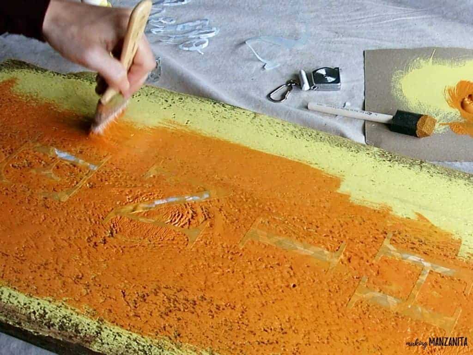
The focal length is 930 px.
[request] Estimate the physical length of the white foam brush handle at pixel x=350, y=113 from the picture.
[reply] about 0.097 m
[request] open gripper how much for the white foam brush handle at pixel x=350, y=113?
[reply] about 0.010 m
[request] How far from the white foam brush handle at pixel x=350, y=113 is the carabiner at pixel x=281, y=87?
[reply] about 0.102 m
